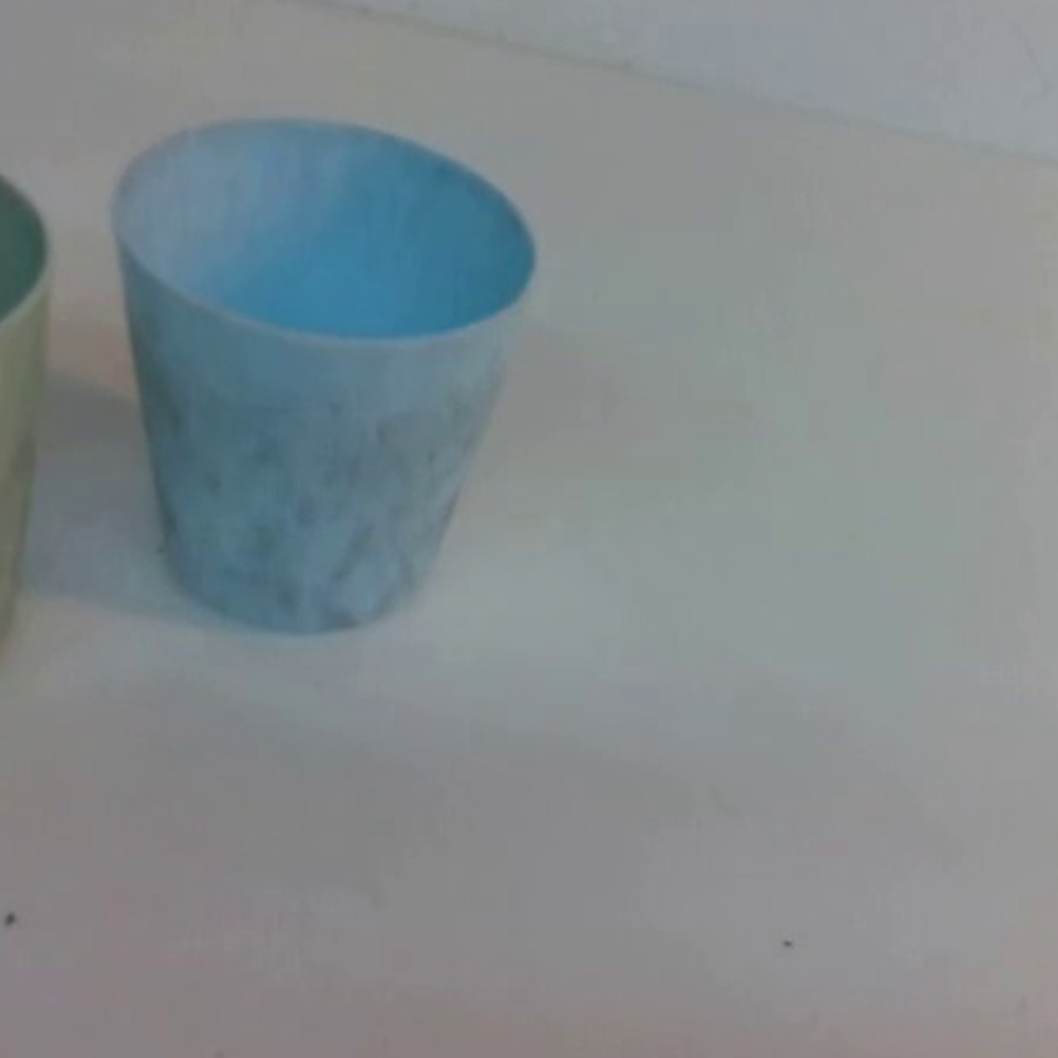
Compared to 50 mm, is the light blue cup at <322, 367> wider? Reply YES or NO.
YES
